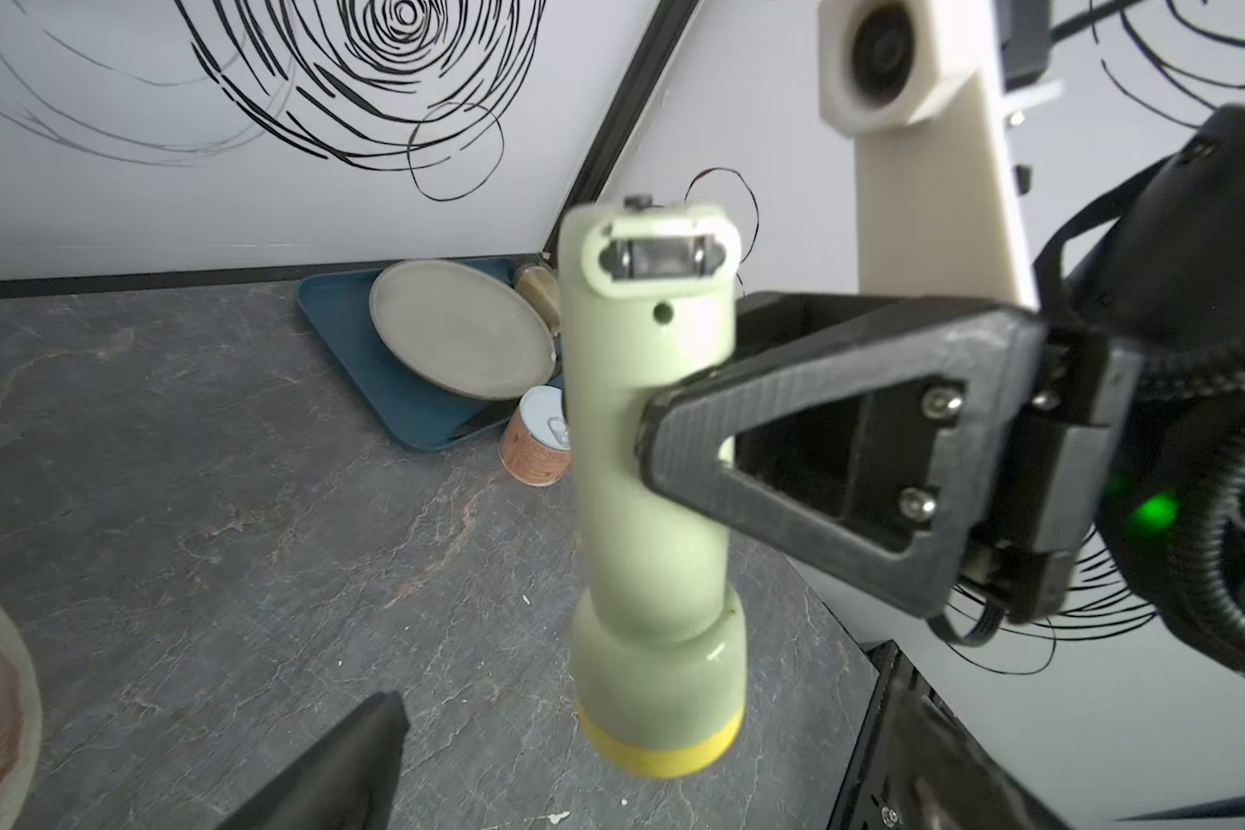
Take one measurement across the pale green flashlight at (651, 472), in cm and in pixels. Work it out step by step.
Actual size ≈ 11.5 cm
Edge pixels: (648, 207), (656, 776)
Size in the image = √((656 − 648)² + (776 − 207)²) = 569 px
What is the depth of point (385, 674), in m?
0.361
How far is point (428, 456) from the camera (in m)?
0.481
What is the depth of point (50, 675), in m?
0.278
